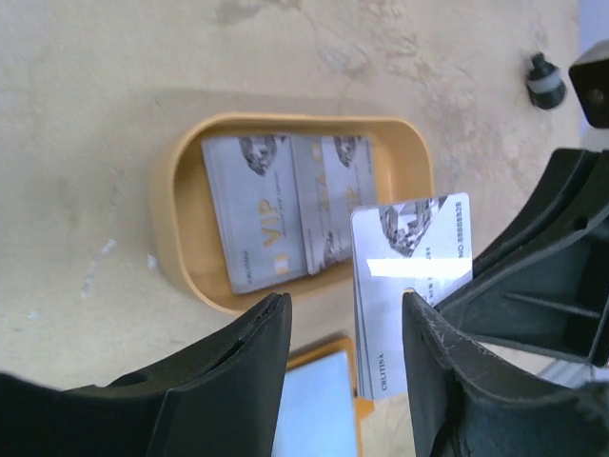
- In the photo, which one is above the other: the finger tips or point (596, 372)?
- the finger tips
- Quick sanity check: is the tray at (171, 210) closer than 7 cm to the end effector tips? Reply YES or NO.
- NO
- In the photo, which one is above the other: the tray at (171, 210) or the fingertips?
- the tray at (171, 210)
